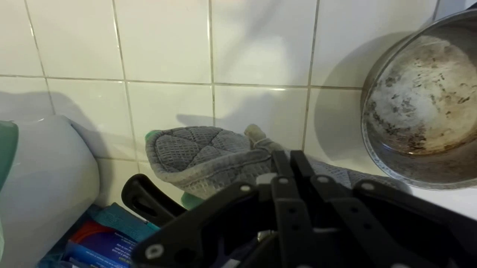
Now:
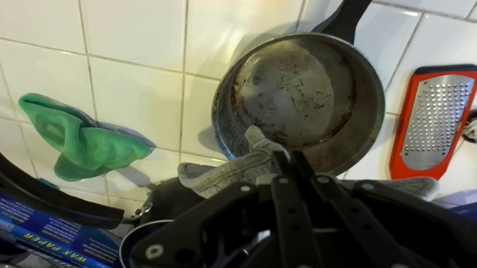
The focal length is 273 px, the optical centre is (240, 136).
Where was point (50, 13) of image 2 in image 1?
[182, 50]
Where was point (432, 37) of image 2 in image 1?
out of view
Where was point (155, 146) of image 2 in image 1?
hidden
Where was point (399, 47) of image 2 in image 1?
out of view
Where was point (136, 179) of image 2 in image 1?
hidden
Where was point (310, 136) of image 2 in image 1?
[454, 136]
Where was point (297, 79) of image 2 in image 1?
[437, 73]
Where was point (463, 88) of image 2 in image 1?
out of view
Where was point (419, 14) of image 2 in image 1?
out of view
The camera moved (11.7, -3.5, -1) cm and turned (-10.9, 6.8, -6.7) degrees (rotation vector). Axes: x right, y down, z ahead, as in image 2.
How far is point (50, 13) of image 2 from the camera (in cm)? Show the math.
In image 1: (182, 50)
Lens distortion: small
With the camera's turn undone = (182, 50) rotated by (10.9, -6.8, 6.7) degrees = (155, -25)
Disparity in x = 155 − 50 = 105 px
Pixels from centre = 155 − 240 = -85 px
Depth = (focal length × move right − pixels from centre × move ahead) ÷ disparity = (273 × 11.7 − (-85) × (-1)) ÷ 105 = (3194.1 − 85) ÷ 105 = 3109.1 ÷ 105 = 29.6 cm
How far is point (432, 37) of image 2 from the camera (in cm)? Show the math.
In image 1: out of view, so can't triangulate
Depth by eye ≈ 27.0 cm
